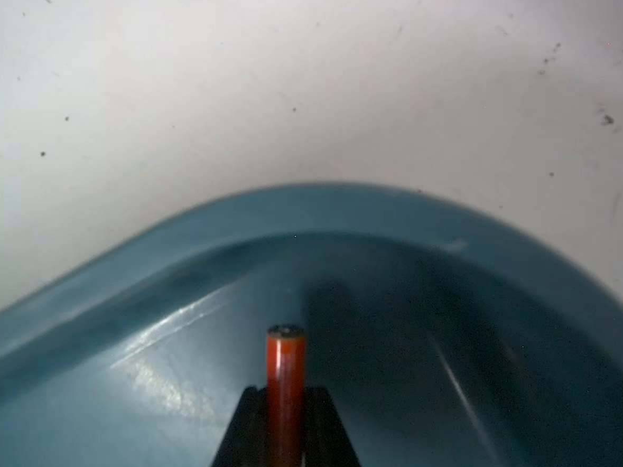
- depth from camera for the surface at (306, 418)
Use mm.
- The depth of the surface at (306, 418) is 88 millimetres.
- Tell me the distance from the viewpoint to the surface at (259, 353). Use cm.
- The z-distance from the camera to the surface at (259, 353) is 11.1 centimetres.
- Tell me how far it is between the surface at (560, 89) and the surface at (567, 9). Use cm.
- The distance from the surface at (560, 89) to the surface at (567, 9) is 2.0 centimetres.
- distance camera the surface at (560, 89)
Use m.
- The distance from the camera to the surface at (560, 89) is 0.106 metres.
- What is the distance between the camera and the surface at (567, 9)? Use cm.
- In camera coordinates, the surface at (567, 9) has a depth of 10.3 centimetres.
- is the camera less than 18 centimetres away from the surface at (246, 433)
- Yep.
